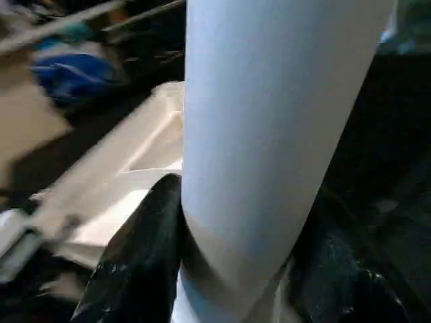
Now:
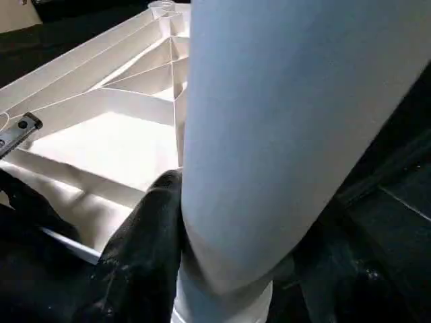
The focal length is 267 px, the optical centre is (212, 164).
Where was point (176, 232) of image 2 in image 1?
on the gripper
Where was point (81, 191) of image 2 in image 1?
hidden
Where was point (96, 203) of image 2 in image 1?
hidden
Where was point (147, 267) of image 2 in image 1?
on the gripper
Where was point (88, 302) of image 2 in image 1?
on the gripper
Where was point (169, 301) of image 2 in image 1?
on the gripper
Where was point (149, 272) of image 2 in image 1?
on the gripper
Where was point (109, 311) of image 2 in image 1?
on the gripper
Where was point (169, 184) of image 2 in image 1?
on the gripper
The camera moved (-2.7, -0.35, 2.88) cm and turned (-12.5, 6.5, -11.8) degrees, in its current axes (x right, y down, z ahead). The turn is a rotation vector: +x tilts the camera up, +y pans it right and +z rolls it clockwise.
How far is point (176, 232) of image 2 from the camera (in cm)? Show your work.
Same point in image 1: it moves with the camera, so can't triangulate
Depth by eye ≈ 7.1 cm
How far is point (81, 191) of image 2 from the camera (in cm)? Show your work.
Same point in image 1: hidden, so can't triangulate
Depth by eye ≈ 28.0 cm
